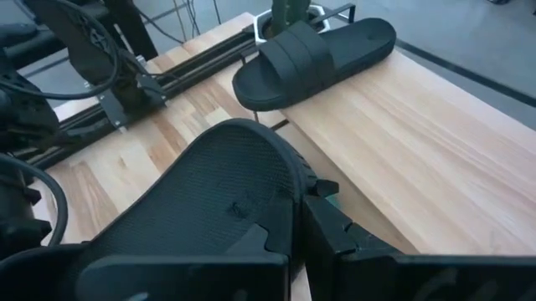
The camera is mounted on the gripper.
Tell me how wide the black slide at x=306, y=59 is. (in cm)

About 9.2 cm

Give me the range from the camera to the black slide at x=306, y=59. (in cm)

About 32.5 cm

